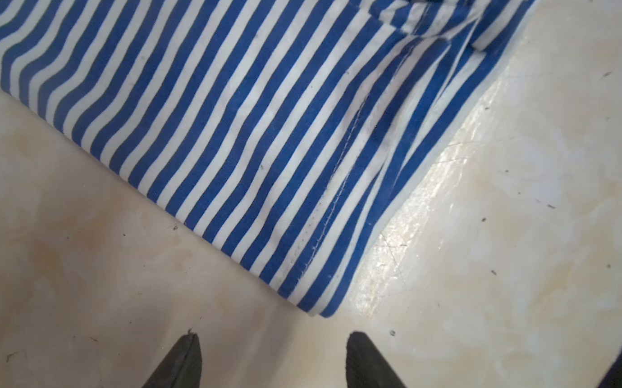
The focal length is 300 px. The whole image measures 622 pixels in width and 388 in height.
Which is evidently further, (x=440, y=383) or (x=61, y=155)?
(x=440, y=383)

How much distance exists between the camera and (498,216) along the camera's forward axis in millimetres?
139

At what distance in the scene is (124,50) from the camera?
11.6cm

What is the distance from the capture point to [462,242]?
0.455ft

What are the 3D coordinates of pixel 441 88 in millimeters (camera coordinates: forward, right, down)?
(124, 49, -38)

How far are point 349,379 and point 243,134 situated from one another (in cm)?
9.0

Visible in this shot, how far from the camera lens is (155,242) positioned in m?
0.127

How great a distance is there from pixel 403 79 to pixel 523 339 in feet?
0.377

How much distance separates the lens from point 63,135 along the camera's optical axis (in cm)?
12.0

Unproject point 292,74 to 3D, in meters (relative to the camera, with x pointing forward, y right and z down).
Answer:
(0.122, -0.008, -0.046)

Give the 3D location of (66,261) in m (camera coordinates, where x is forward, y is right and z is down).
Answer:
(0.124, -0.112, 0.029)

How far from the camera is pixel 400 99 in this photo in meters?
0.121

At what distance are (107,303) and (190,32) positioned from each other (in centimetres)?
11.8

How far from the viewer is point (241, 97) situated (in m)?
0.122

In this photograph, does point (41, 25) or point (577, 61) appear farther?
point (577, 61)

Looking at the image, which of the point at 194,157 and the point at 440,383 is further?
the point at 440,383

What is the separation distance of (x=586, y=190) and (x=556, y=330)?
56mm

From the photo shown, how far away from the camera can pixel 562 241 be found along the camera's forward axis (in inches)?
5.61

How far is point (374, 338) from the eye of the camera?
0.457ft

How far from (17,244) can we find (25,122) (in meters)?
0.053

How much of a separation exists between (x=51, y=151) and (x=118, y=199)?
0.037m
